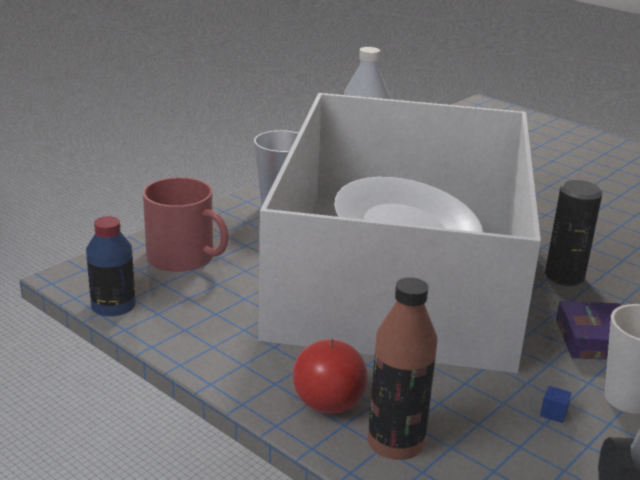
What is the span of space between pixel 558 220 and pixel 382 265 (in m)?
0.306

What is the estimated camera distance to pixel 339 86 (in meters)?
3.946

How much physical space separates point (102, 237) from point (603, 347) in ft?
1.955

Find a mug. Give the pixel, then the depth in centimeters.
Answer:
(181,225), 117.4 centimeters

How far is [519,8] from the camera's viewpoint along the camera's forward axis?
5315 millimetres

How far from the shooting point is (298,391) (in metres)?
0.940

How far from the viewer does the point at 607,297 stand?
3.911 ft

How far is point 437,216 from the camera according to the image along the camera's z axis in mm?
1224

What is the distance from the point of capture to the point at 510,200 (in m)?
1.336

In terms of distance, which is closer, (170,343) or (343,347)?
(343,347)

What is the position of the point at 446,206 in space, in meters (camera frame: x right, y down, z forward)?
(0.171, -0.045, 1.234)

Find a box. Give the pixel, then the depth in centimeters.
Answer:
(586, 328), 107.2 centimeters

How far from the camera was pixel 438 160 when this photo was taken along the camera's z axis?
1.356 metres

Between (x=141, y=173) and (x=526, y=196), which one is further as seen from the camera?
(x=141, y=173)

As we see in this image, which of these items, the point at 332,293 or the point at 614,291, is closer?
the point at 332,293

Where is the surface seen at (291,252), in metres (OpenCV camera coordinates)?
(-0.031, 0.014, 1.011)

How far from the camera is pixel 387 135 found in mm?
1350

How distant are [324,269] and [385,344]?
18.5cm

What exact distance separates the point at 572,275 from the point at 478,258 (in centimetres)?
27.7
